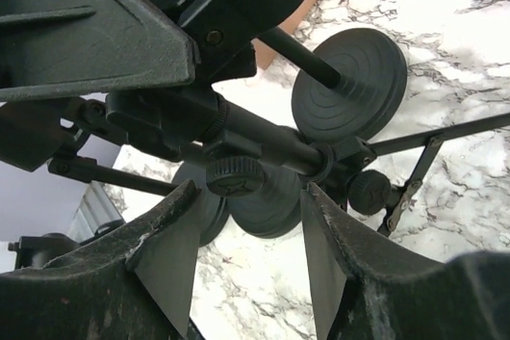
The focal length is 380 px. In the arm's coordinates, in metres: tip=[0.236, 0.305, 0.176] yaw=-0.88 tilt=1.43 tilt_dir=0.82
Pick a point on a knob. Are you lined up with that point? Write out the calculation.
Knob: at (233, 176)
Where the gripper would land if lowered straight down: (249, 192)
Gap right in the image: about 0.003 m
Gap up in the image: about 0.002 m
Image right, in the arm's axes = (cos(yaw), sin(yaw)) = (cos(-0.88), sin(-0.88)) = (0.637, -0.771)
Image up, in the arm's axes = (-sin(yaw), cos(yaw)) = (0.771, 0.637)
Move = gap right * image right + gap up * image up = 0.003 * (0.637, -0.771) + 0.002 * (0.771, 0.637) = (0.003, -0.001) m
Target = tip + move = (0.236, 0.305) + (0.003, -0.001) = (0.239, 0.304) m
Length of the move = sqrt(0.003^2 + (-0.001)^2) = 0.003 m
Lined up (within 0.02 m)? 0.003 < 0.02, so yes
